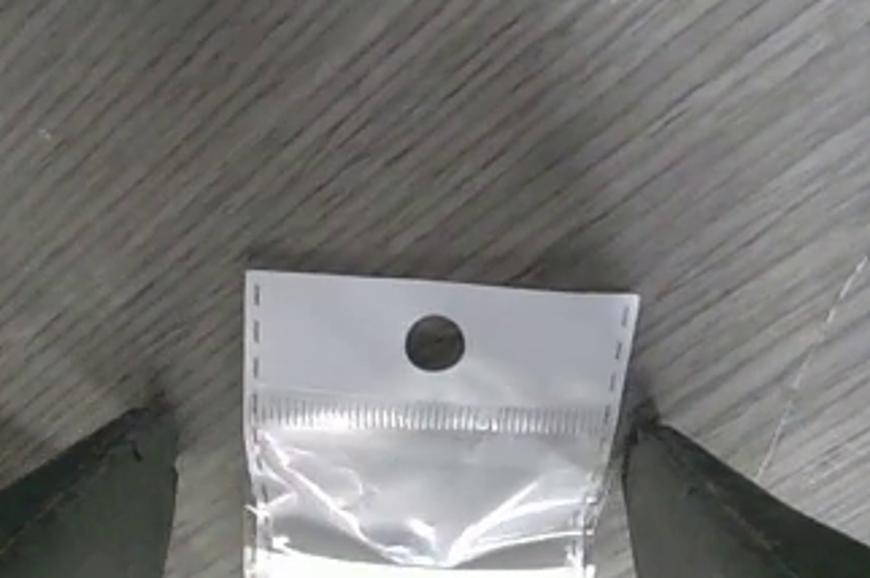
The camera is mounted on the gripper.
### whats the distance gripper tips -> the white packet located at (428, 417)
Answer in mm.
6 mm

